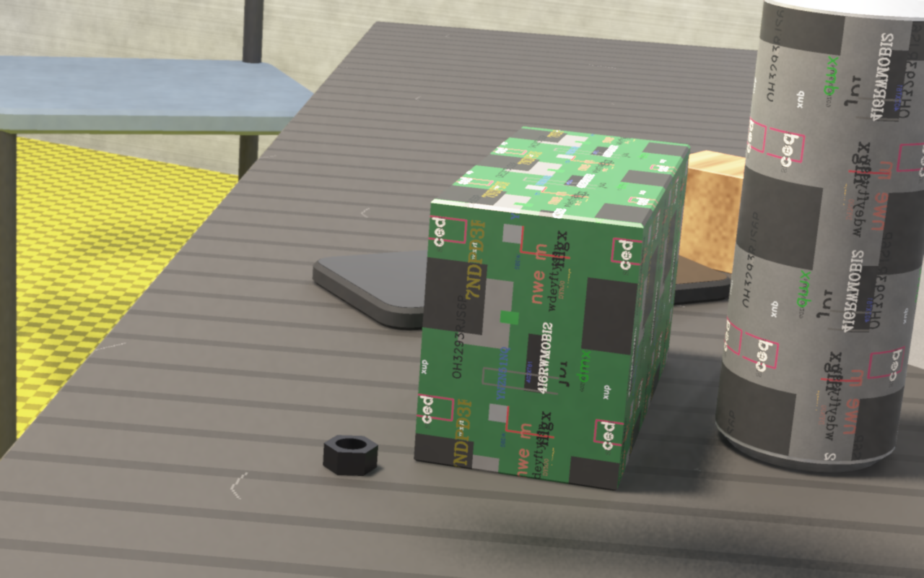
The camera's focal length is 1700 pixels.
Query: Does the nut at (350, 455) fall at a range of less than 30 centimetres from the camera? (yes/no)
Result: No.
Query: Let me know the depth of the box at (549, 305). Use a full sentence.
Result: The box at (549, 305) is at a depth of 45.1 centimetres.
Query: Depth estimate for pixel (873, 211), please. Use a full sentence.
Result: Pixel (873, 211) lies at roughly 46.2 centimetres from the camera.
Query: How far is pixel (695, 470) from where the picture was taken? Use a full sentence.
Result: The camera is separated from pixel (695, 470) by 48.0 centimetres.
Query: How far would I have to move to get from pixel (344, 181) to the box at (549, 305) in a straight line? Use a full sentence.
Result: The real-world distance between pixel (344, 181) and the box at (549, 305) is approximately 37.8 centimetres.
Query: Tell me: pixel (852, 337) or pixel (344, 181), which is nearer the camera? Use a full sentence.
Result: Out of pixel (852, 337) and pixel (344, 181), closest to the camera is pixel (852, 337).
